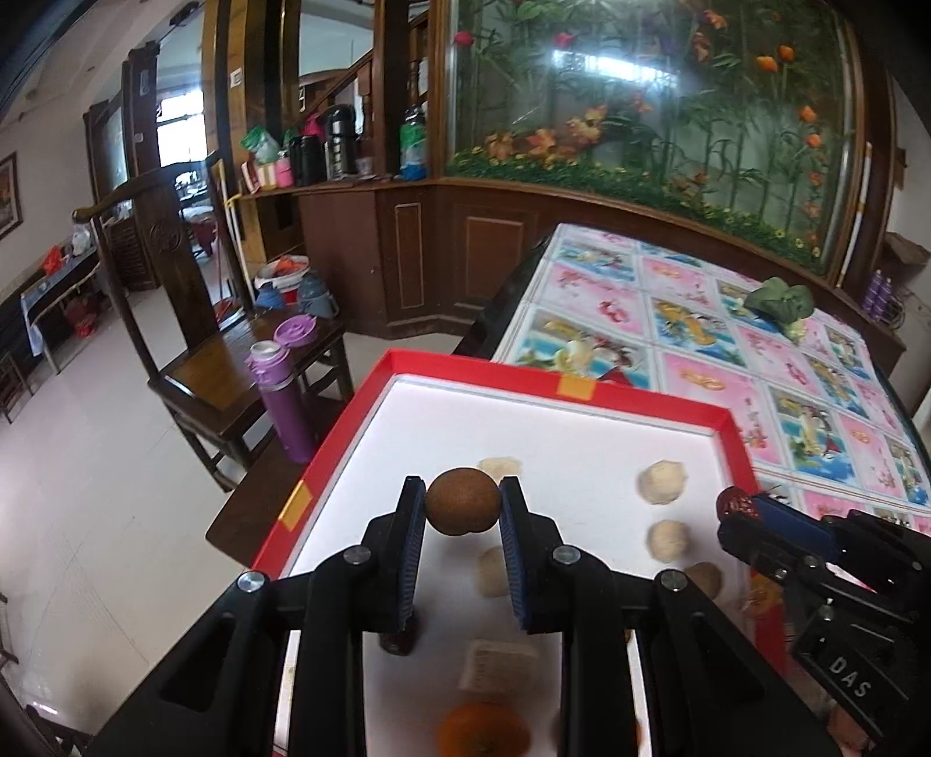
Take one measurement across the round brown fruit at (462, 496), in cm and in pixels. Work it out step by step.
Real size ~ 2.1 cm
Opposite edges: (462, 467), (462, 534)
Size in the image = 534 - 467 = 67 px
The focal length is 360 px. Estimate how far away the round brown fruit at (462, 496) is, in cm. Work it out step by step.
Depth = focal length * real size / size in the image = 360 * 2.1 / 67 = 11.3 cm
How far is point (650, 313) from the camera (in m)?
0.398
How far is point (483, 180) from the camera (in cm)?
119.7
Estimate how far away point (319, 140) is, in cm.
117.8
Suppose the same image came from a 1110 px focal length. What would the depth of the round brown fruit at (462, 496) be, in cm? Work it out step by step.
Depth = focal length * real size / size in the image = 1110 * 2.1 / 67 = 34.8 cm
